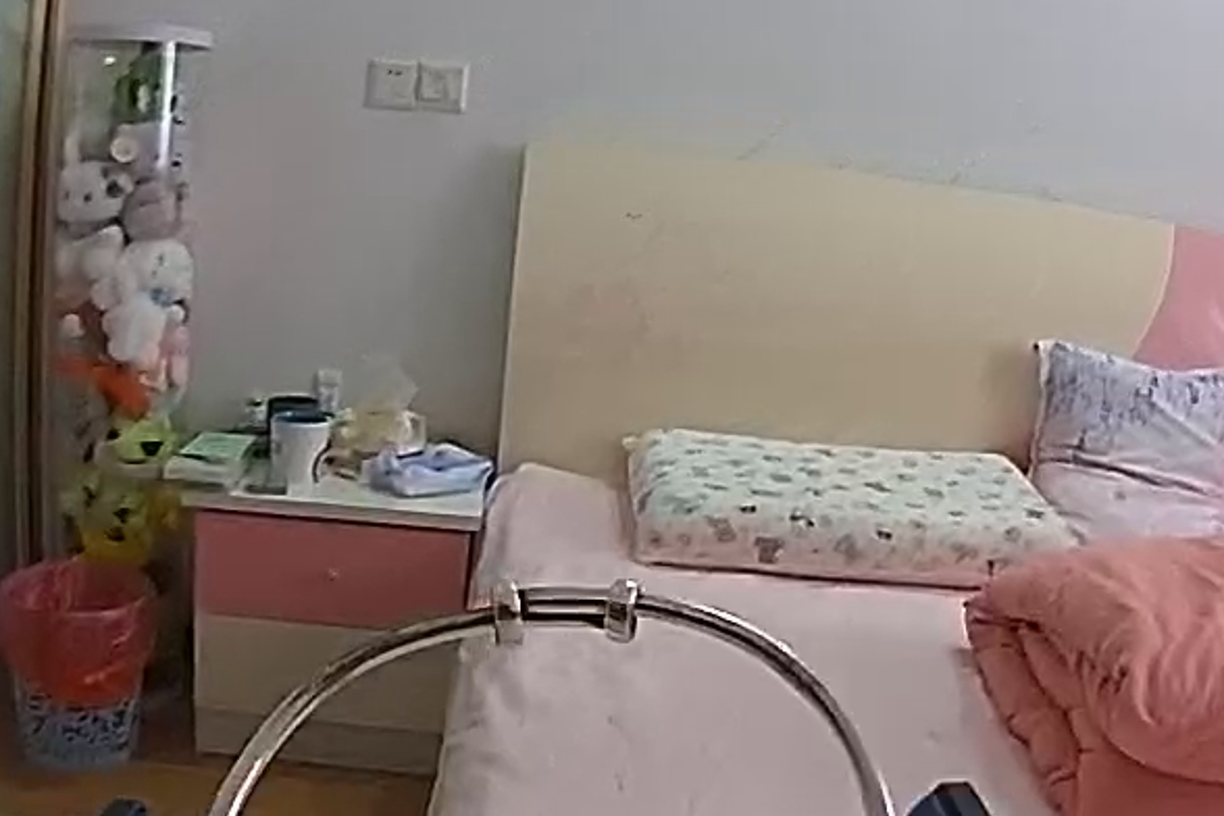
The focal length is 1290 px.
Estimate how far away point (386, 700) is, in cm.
202.4
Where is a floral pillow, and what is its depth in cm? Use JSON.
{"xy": [758, 506], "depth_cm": 183.3}
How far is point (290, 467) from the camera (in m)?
2.041
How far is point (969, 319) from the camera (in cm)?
217.7
